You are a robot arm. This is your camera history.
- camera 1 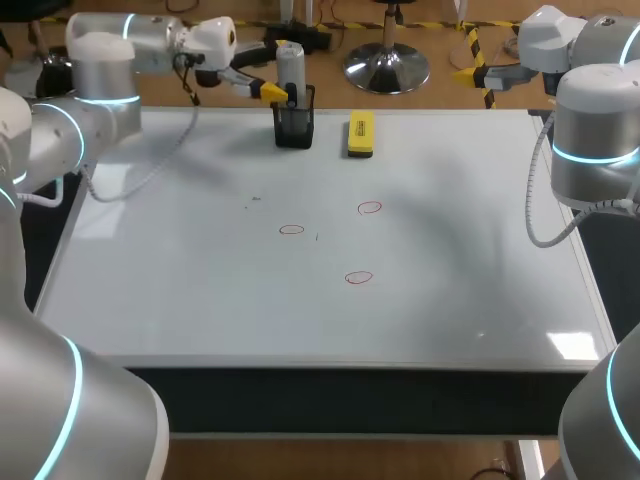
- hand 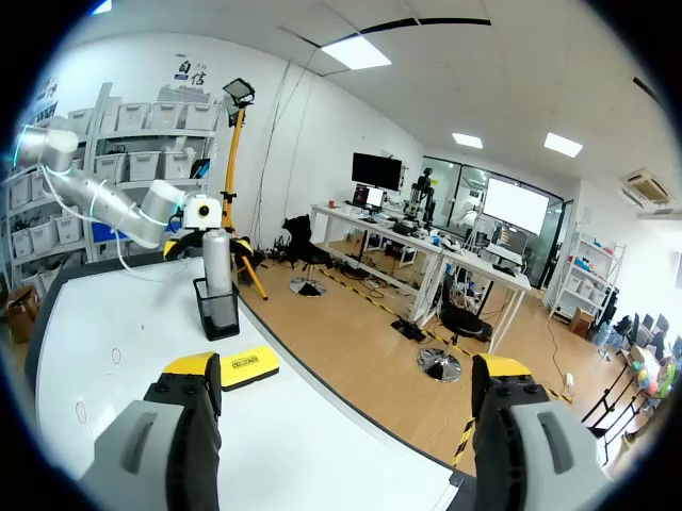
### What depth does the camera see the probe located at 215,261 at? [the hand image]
About 33.0 centimetres.

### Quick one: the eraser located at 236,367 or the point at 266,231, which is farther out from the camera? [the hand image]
The point at 266,231.

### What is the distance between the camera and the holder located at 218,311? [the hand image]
About 34.6 centimetres.

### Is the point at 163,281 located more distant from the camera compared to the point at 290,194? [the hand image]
No.

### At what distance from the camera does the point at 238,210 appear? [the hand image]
About 236.3 centimetres.

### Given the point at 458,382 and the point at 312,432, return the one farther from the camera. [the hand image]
The point at 458,382.

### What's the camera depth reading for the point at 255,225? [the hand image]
About 261.2 centimetres.

